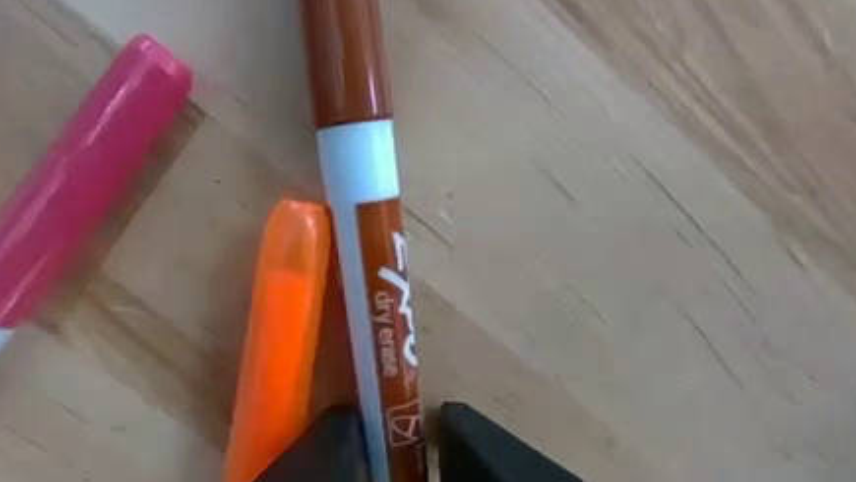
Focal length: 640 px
(1) Which is closer to the gripper's fingertips, the pink marker at (16,282) or the brown-and-white marker at (361,181)?
Solution: The brown-and-white marker
(2) Is the orange highlighter higher or lower than the gripper's aim point in the wrist camera, and by what distance?
Solution: 1.9 centimetres up
(3) Find the distance between the orange highlighter and the camera.
Solution: 9.6 centimetres
(4) Find the left/right offset of the orange highlighter relative to the tips of the gripper.
Solution: 2.1 centimetres to the left
